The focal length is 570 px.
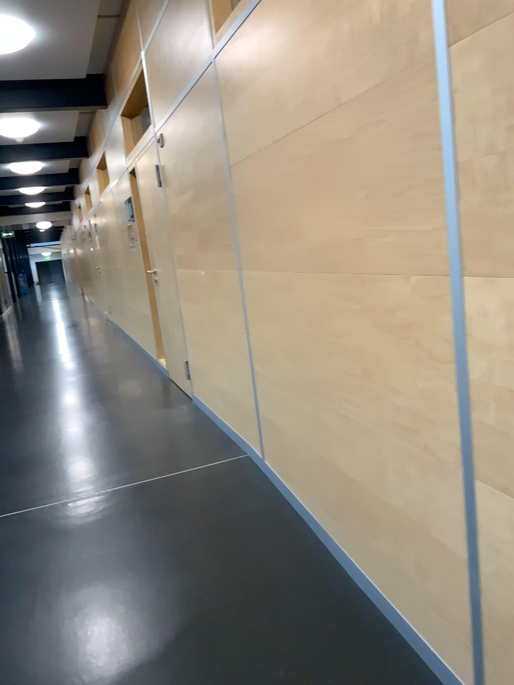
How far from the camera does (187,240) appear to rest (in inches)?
148

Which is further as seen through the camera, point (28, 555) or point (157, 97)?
point (157, 97)

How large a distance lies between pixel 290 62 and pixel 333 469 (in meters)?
1.47

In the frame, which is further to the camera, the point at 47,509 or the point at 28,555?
the point at 47,509

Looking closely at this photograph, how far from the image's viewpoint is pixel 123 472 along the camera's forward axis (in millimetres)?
3255

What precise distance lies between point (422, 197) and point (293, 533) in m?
1.62

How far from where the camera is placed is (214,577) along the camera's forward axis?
88.8 inches

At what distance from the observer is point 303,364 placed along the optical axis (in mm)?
2298

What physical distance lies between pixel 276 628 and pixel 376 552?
425 millimetres

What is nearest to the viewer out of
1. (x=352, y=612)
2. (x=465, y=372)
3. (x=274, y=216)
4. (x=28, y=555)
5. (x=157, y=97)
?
(x=465, y=372)

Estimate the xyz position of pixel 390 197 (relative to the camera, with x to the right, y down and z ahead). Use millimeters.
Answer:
(356, -388, 1528)

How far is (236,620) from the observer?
2016 millimetres

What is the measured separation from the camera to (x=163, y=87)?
146 inches

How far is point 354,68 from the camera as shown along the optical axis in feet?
5.18

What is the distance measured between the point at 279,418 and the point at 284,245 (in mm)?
838

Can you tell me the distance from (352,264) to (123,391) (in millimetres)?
3583

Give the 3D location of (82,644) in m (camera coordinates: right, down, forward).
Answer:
(-0.59, 1.03, 1.96)

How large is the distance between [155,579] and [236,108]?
2014 millimetres

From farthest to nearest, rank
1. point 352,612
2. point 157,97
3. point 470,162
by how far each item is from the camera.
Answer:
point 157,97
point 352,612
point 470,162

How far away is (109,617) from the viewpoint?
2.08 metres

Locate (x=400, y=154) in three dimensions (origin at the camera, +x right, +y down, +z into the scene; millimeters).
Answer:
(365, -479, 1450)

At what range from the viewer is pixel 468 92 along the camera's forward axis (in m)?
1.19
